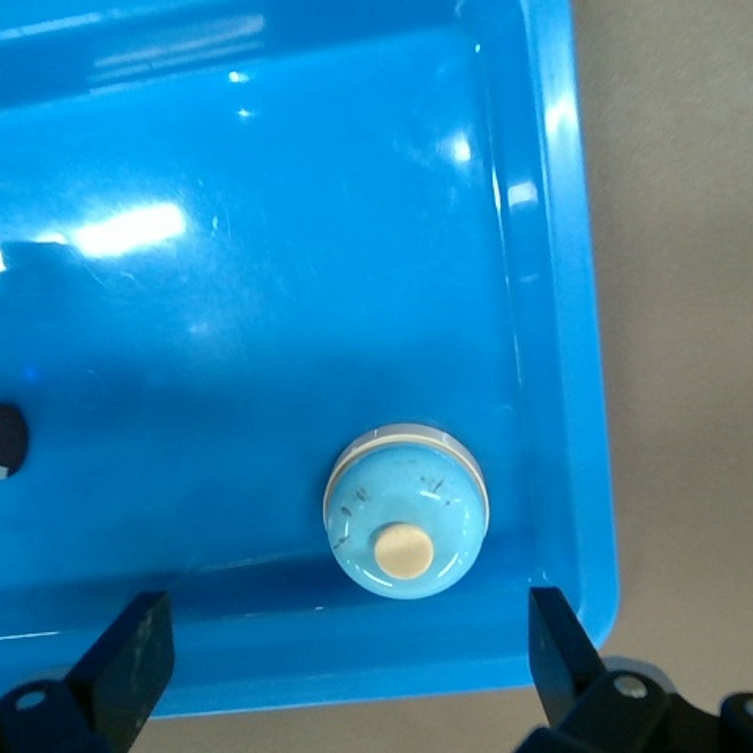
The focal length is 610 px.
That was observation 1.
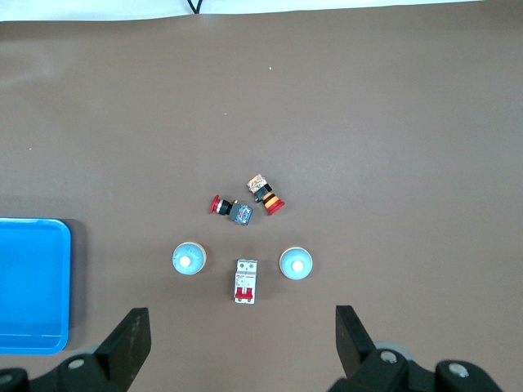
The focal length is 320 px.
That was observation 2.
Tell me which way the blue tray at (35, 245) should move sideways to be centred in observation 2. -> Right
